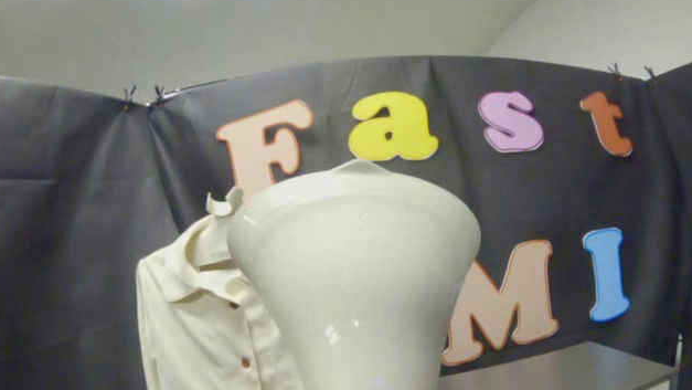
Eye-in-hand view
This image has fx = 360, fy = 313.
**Farther one, the spot at (670,273) or the spot at (542,389)?**
spot at (670,273)

**Which of the two, the spot at (611,107) or the spot at (150,277), is further from the camera?**
spot at (611,107)

**dist the spot at (611,107) to the spot at (658,223) (meters)? Roughly is fine.**
0.46

**Give me the direct distance from the spot at (670,273) to the spot at (631,196). Report lengths in meters. Roughly is fine.**
0.32

**The spot at (403,126) is how far from the spot at (150,277) (meters)? Roughly is fine.**
0.71

